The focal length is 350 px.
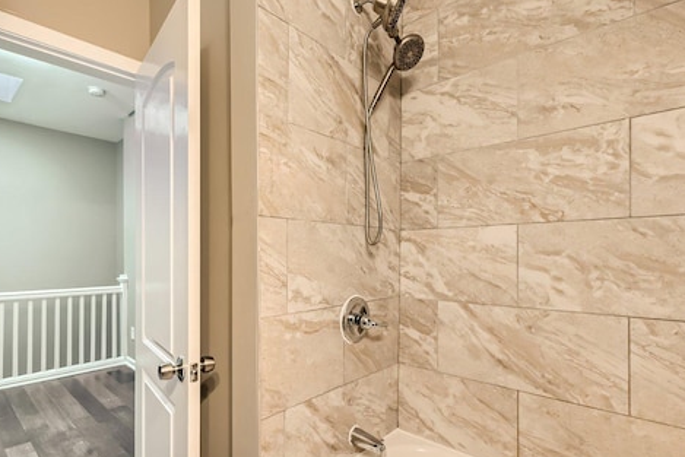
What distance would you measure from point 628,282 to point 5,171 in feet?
16.5

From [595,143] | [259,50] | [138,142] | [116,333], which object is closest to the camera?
[259,50]

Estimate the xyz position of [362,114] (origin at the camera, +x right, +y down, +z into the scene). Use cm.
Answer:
(7, -45, 146)

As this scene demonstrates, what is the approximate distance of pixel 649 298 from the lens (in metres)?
1.16

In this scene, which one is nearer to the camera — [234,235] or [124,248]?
[234,235]

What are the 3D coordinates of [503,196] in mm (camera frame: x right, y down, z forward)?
(589, -113, 1411)

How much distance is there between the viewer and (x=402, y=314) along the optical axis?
5.32 feet

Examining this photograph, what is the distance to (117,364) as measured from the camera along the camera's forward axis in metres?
3.65

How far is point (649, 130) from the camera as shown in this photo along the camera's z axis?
1.19 metres

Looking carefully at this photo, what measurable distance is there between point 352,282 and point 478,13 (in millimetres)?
1166

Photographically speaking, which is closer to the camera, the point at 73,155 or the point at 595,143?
the point at 595,143

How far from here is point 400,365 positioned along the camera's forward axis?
1.61 metres

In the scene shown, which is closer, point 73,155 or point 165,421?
point 165,421

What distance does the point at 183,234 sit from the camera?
1.02m

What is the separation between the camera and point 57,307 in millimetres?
3352

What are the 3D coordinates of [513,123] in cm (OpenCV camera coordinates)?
(62, -38, 141)

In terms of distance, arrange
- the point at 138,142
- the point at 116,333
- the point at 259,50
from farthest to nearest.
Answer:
the point at 116,333 > the point at 138,142 > the point at 259,50

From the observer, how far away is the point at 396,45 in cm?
140

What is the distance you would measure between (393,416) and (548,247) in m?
0.96

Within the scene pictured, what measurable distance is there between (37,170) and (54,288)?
134cm

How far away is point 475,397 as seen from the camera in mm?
1424

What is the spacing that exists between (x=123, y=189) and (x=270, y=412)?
4108 mm

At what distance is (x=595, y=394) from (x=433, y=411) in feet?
1.91
